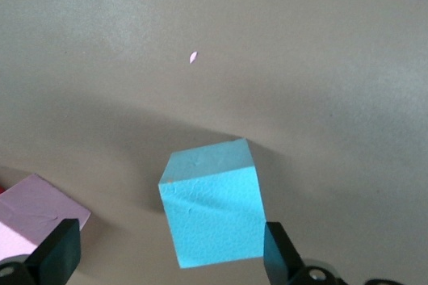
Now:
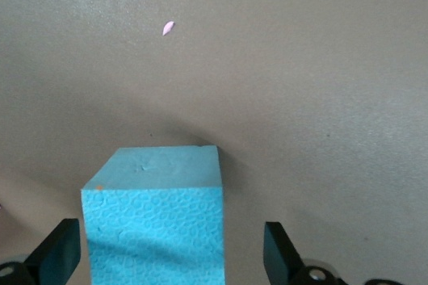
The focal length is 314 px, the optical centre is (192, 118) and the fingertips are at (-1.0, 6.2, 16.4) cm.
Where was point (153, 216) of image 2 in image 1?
[210, 195]
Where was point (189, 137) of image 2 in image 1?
[223, 135]
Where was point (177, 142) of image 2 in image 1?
[214, 141]
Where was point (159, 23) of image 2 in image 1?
[186, 55]
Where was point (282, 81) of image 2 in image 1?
[287, 81]
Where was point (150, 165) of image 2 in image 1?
[200, 161]
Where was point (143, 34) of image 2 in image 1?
[175, 65]
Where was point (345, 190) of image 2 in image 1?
[352, 156]
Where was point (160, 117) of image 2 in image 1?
[198, 124]
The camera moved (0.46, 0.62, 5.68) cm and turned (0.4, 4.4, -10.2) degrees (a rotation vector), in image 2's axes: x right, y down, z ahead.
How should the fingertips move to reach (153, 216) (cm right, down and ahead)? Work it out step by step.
In image 1: (210, 195)
Lens distortion: small
With the camera's turn undone = (210, 195) rotated by (-0.4, -4.4, 10.2) degrees = (172, 197)
Parallax in x = 172 − 153 = 19 px
Pixels from centre = 172 − 192 = -20 px
Depth = (focal length × move right − pixels from centre × move ahead) ÷ parallax = (314 × 0.46 − (-20) × 5.68) ÷ 19 = (144.44 − (-113.6)) ÷ 19 = 258.04 ÷ 19 = 13.6 cm
Right of the camera = (x − centre x) × depth ÷ focal length = (153 − 192) × 13.6 ÷ 314 = -1.7 cm
Down from the camera = (y − centre y) × depth ÷ focal length = (216 − 118) × 13.6 ÷ 314 = 4.2 cm
From the fingertips = (right, down, depth) − fingertips = (-1.7, 4.2, 13.6) − (-1.0, 6.2, 16.4) = (-0.7, -2.0, -2.8) cm
Between the fingers? no
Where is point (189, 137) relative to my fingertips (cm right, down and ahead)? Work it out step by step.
In image 1: (223, 135)
Lens distortion: small
With the camera's turn undone = (223, 135) rotated by (-0.4, -4.4, 10.2) degrees = (195, 140)
Parallax in x = 195 − 189 = 6 px, too small to triangulate
Depth ≈ 18.6 cm
Right of the camera = (x − centre x) × depth ÷ focal length = (189 − 192) × 18.6 ÷ 314 = -0.2 cm
Down from the camera = (y − centre y) × depth ÷ focal length = (137 − 118) × 18.6 ÷ 314 = 1.1 cm
From the fingertips = (right, down, depth) − fingertips = (-0.2, 1.1, 18.6) − (-1.0, 6.2, 16.4) = (0.8, -5.1, 2.2) cm
Between the fingers? no
